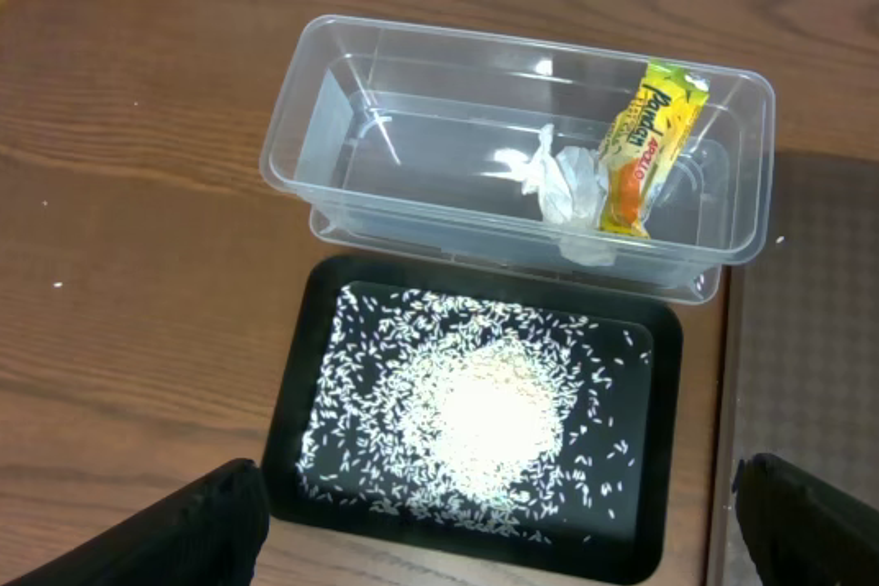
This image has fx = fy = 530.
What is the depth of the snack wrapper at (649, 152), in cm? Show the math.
Real span ≈ 5.1 cm
Endpoints: (607, 134), (673, 162)
Span in pixels = √((673 − 607)² + (162 − 134)²) = 72 px
Depth = focal length × real span / span in pixels = 530 × 5.1 / 72 = 37.5 cm
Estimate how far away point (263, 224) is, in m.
0.45
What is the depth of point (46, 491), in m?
0.40
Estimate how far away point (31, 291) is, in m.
0.44
